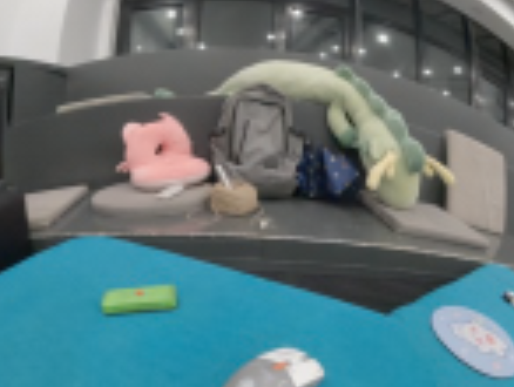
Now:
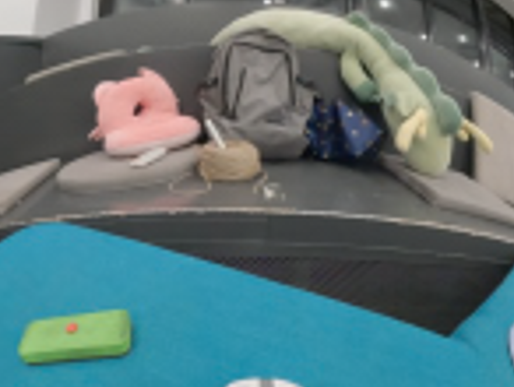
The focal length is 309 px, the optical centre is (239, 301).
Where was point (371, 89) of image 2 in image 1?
[352, 136]
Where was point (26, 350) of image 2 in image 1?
[107, 303]
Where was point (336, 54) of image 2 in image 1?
[324, 105]
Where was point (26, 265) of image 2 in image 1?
[86, 262]
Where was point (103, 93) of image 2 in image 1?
[131, 133]
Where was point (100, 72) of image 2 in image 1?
[126, 112]
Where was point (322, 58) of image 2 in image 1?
[312, 109]
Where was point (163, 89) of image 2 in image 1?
[180, 134]
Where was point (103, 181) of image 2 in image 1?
[135, 208]
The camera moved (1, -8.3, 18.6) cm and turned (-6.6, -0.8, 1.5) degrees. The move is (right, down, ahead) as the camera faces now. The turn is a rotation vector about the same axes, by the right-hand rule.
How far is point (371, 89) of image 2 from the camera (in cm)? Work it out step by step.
In image 1: (352, 136)
Lens distortion: too large to triangulate
Depth by eye: about 74.3 cm
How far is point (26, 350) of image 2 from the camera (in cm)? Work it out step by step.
In image 1: (107, 303)
Lens distortion: too large to triangulate
Depth by eye: about 22.6 cm
